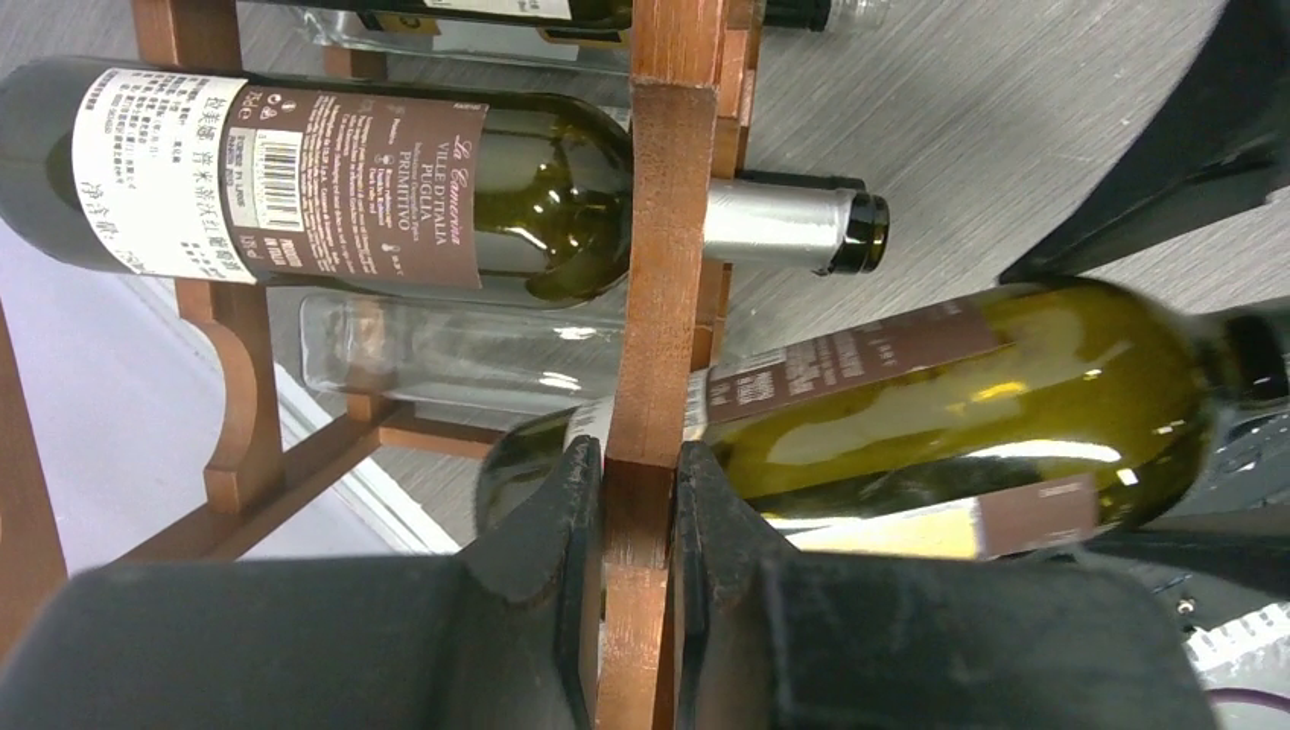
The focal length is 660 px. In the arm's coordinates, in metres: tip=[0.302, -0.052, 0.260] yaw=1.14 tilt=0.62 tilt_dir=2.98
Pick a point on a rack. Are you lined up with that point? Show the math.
Rack: at (695, 37)
Spot straight below the gripper: (633, 447)
Offset right in the image ≈ 0.015 m
Offset up in the image ≈ 0.081 m
Image right, in the arm's axes = (cos(yaw), sin(yaw)) = (cos(1.14), sin(1.14)) = (0.418, 0.909)
Image up, in the arm's axes = (-sin(yaw), cos(yaw)) = (-0.909, 0.418)
Move = offset right · image right + offset up · image up = 0.015 · (0.418, 0.909) + 0.081 · (-0.909, 0.418) = (-0.067, 0.047) m
New position = tip + move = (0.302, -0.052) + (-0.067, 0.047) = (0.235, -0.005) m
Length of the move = √((-0.067)² + 0.047²) = 0.082 m
Lined up (within 0.02 m)? 0.082 ≥ 0.02, so no
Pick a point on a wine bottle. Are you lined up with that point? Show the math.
Wine bottle: at (997, 425)
Spot straight below the gripper: (633, 447)
Offset right in the image ≈ 0.086 m
Offset up in the image ≈ 0.001 m
Image right, in the arm's axes = (cos(yaw), sin(yaw)) = (cos(1.14), sin(1.14)) = (0.418, 0.909)
Image up, in the arm's axes = (-sin(yaw), cos(yaw)) = (-0.909, 0.418)
Move = offset right · image right + offset up · image up = 0.086 · (0.418, 0.909) + 0.001 · (-0.909, 0.418) = (0.035, 0.079) m
New position = tip + move = (0.302, -0.052) + (0.035, 0.079) = (0.337, 0.027) m
Length of the move = √(0.035² + 0.079²) = 0.086 m
Lined up (within 0.02 m)? 0.086 ≥ 0.02, so no
